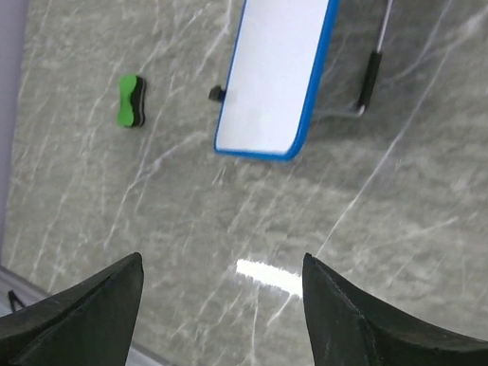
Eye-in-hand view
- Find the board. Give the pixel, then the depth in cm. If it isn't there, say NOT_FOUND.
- (274, 73), 29.7 cm
